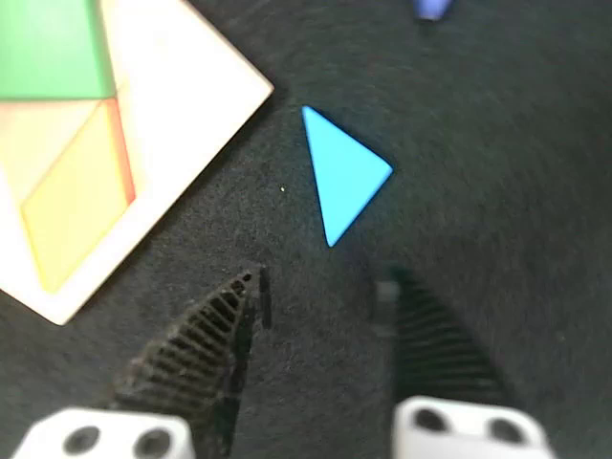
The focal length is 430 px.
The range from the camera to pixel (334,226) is 159 mm.
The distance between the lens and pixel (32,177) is 143 mm.
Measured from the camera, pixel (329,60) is 140 mm away.
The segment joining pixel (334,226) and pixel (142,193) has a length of 68 mm.
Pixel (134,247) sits 161 mm from the camera.
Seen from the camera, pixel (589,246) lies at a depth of 173 mm.
